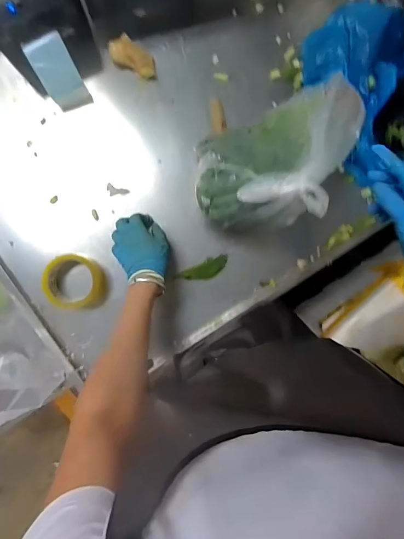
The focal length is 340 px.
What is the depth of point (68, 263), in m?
0.602
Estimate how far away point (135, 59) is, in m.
0.595
